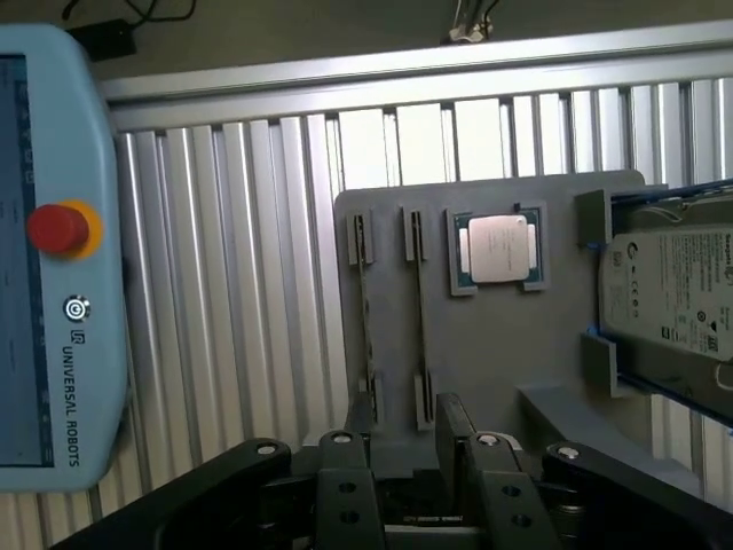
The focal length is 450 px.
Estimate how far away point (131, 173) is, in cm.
31.4
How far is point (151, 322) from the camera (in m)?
0.32
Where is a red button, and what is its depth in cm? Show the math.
Pixel: (57, 228)
Opposite edges: (57, 205), (57, 253)
Span in the image = 253 - 205 = 48 px
True span ≈ 2.8 cm
Distance from the camera = focal length × true span / span in the image = 450 × 2.8 / 48 = 26.2 cm
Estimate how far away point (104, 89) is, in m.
0.31
